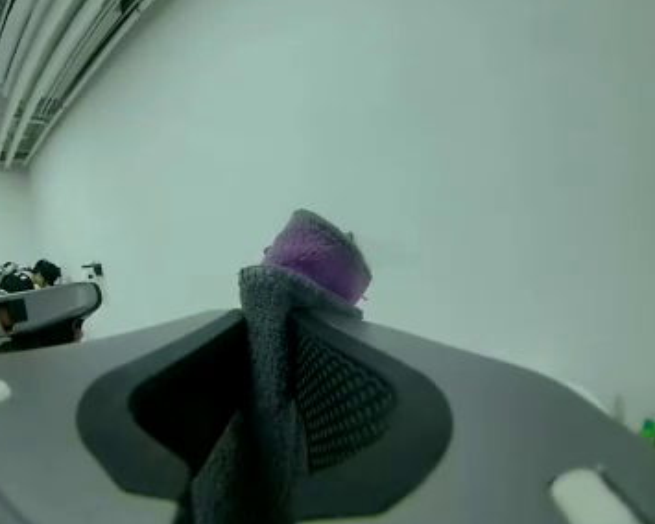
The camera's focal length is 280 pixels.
**Question:** Is it the point at column 202, row 181 or the point at column 327, row 152 that's closer to the camera?
**Answer:** the point at column 327, row 152

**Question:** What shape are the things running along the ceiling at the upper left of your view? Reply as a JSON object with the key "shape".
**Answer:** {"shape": "long straight tubes"}

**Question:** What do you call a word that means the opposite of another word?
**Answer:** An antonym

**Question:** Please report the distance between the lens and the grey-and-purple cloth @ column 261, row 434.
**Answer:** roughly 11.4 cm

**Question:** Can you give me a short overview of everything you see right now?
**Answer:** A grey cloth with a purple patch is bunched up in front of me, near a dark-framed opening in a grey surface. Behind it is a large plain pale wall, with pipes along the ceiling at the upper left. Some dark items and another grey piece of equipment are visible at the left edge.

**Question:** Taking 28 cm as the threshold, is the point at column 476, row 165 beyond it from the camera? Write 1 for yes and 0 for no.
**Answer:** 1

**Question:** Quick one: depth of the point at column 334, row 334?
**Answer:** roughly 9.1 cm

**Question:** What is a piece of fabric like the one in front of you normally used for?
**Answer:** Wiping or drying things

